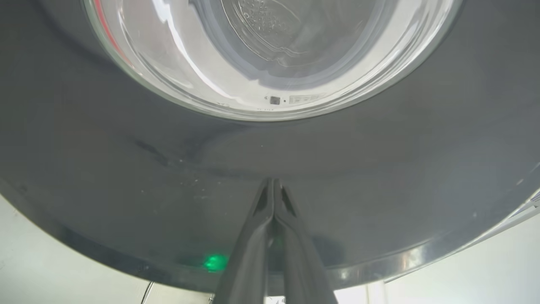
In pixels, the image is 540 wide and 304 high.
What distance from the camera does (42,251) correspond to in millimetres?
410
